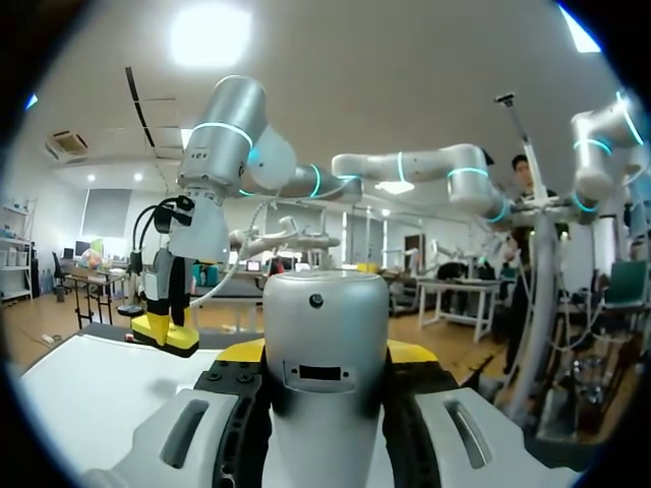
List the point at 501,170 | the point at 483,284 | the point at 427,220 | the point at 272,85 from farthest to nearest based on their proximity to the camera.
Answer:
the point at 427,220, the point at 501,170, the point at 483,284, the point at 272,85

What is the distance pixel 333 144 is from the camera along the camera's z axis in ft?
9.304

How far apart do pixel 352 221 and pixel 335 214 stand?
436mm

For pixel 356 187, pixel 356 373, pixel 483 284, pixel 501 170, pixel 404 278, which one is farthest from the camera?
pixel 404 278

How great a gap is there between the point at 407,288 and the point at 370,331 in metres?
5.007

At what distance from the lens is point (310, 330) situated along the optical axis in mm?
69

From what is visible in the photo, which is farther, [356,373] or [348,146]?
[348,146]

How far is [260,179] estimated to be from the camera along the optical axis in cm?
33.7

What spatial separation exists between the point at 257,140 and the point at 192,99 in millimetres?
2388

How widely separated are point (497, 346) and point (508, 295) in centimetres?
155.7

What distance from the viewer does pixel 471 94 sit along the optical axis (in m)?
1.388

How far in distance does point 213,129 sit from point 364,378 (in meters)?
0.300

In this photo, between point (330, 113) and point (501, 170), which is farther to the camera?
point (501, 170)

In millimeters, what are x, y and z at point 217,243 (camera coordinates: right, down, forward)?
(-141, -10, 242)

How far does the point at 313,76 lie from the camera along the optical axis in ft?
5.017

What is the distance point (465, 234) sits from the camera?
400.7 cm

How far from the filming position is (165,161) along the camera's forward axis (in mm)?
2623

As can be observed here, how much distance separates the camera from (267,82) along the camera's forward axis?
61.47 inches

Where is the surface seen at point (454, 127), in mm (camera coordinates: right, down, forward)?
(1551, -1559, 2048)

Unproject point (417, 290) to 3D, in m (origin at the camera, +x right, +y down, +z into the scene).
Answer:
(1.930, 0.859, 4.466)

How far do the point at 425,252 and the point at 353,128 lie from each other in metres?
3.653

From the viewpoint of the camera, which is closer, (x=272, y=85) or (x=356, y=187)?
(x=356, y=187)

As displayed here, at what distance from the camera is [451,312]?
11.328 ft
